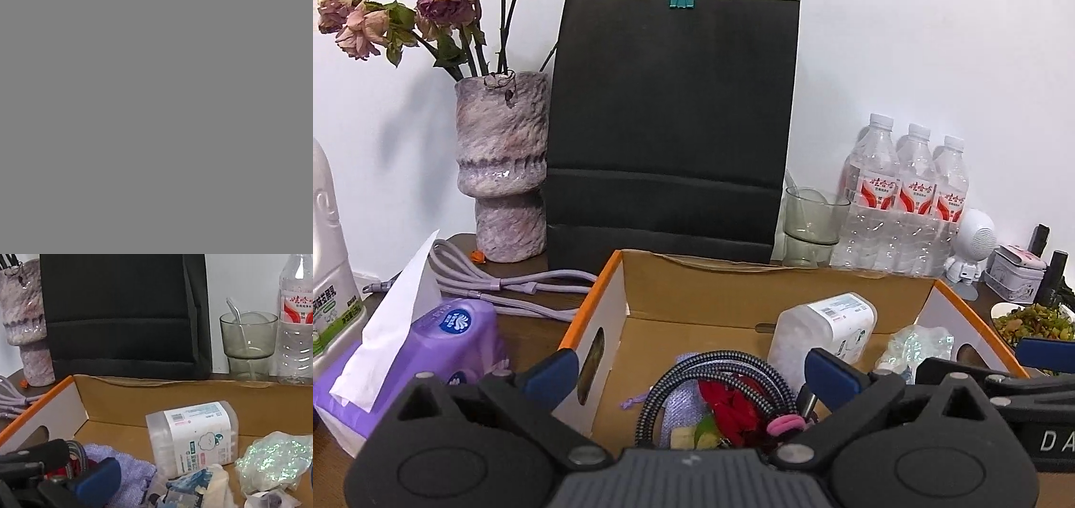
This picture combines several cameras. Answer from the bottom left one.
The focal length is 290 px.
| the point at column 274, row 256 z distance from camera | 39 cm |
| depth diff the small round jar @ column 269, row 503 - the crumpled blue-white wrapper @ column 194, row 497 | 3 cm |
| farther item, the point at column 35, row 360 vs the glittery bag @ column 273, row 458 | the point at column 35, row 360 |
